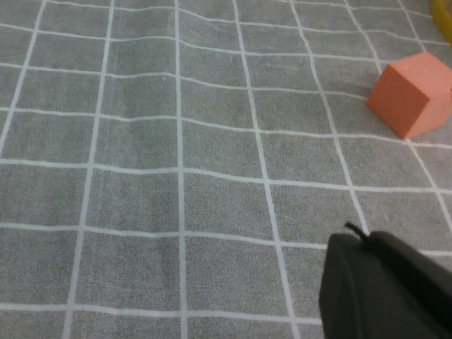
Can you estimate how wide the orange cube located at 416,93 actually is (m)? 0.052 m.
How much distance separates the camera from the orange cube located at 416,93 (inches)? 11.8 in.
